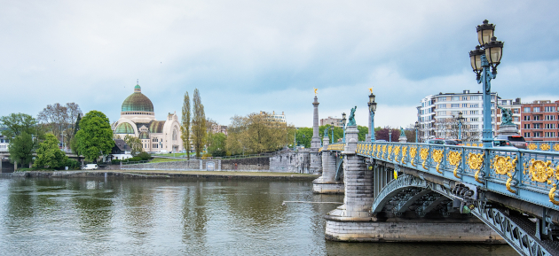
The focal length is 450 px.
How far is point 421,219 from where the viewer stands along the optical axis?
2368 centimetres

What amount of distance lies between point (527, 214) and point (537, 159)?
300 cm

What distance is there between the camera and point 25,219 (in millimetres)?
32275

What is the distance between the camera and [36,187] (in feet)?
183

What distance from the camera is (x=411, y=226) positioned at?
2355 cm

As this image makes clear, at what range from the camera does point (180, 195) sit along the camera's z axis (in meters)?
47.3

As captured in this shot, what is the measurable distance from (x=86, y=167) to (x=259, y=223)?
190 ft

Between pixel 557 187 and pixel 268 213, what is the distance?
28.8m

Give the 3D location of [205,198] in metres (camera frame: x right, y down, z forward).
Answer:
(-7.40, 7.09, 44.13)

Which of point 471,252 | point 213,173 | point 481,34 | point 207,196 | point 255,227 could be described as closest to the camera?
point 481,34

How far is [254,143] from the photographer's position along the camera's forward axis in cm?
7926

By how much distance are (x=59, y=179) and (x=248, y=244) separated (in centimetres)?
5610

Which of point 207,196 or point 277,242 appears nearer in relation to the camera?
point 277,242

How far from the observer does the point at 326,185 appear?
162 feet

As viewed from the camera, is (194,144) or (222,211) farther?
(194,144)

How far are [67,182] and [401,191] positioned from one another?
55.6m

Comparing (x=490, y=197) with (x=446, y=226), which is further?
(x=446, y=226)

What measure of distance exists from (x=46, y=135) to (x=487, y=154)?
263ft

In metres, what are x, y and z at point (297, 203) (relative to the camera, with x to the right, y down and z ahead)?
(1.63, 6.85, 40.32)

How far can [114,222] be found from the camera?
3133 cm

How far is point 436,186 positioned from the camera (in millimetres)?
14259

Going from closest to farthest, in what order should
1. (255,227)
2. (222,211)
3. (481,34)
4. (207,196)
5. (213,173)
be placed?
1. (481,34)
2. (255,227)
3. (222,211)
4. (207,196)
5. (213,173)

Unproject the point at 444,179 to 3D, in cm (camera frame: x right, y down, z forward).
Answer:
(473, 148, 1286)
